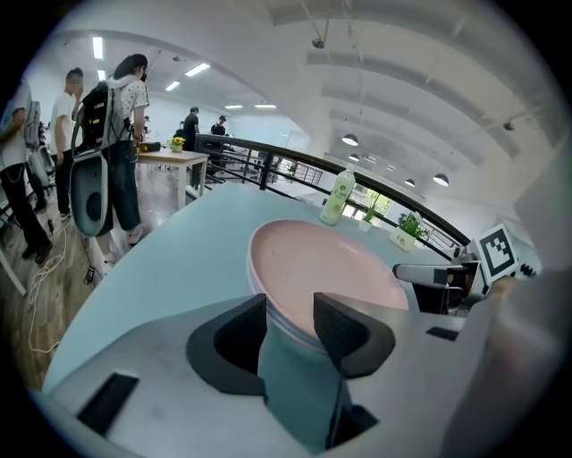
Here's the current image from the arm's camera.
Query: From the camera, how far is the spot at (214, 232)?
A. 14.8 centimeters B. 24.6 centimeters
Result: B
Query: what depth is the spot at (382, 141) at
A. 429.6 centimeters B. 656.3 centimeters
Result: A
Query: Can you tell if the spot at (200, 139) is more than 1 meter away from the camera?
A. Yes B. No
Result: A
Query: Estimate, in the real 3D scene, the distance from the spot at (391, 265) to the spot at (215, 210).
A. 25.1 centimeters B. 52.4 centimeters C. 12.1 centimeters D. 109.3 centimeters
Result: B
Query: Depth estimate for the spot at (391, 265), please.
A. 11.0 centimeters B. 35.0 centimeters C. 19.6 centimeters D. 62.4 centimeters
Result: B
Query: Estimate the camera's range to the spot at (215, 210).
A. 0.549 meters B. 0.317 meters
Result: B
